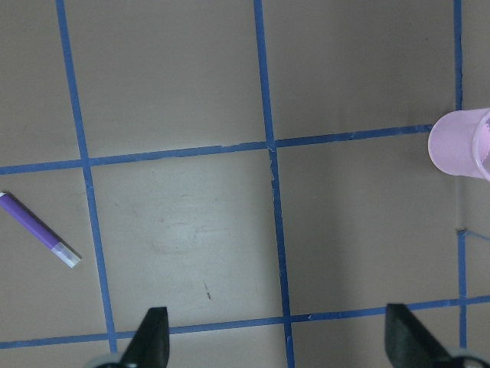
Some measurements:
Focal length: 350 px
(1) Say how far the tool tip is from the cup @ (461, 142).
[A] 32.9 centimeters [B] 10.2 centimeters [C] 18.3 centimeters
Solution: [A] 32.9 centimeters
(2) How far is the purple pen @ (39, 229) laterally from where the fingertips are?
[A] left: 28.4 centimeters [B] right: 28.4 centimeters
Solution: [A] left: 28.4 centimeters
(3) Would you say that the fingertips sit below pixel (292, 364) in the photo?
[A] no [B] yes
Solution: [A] no
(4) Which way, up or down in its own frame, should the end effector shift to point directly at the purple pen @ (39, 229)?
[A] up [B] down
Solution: [B] down
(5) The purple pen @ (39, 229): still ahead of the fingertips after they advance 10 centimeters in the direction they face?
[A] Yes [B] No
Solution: [A] Yes
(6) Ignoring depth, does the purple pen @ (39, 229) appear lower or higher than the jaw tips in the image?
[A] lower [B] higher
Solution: [B] higher
